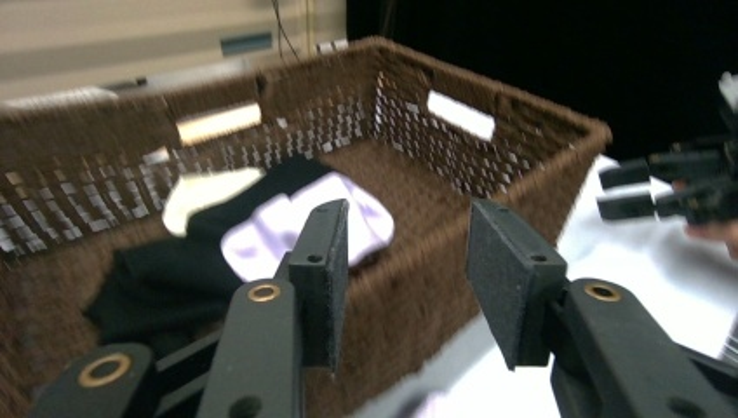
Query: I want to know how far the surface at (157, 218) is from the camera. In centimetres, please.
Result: 34.2
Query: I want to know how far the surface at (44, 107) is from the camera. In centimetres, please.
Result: 26.4
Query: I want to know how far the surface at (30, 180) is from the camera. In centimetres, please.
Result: 27.6
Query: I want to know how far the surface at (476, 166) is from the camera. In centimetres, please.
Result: 37.6
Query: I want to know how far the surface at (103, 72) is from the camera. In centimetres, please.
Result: 129.1
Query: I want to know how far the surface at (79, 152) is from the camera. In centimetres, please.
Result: 28.7
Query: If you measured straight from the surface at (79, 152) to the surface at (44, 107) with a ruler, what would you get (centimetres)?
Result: 3.7
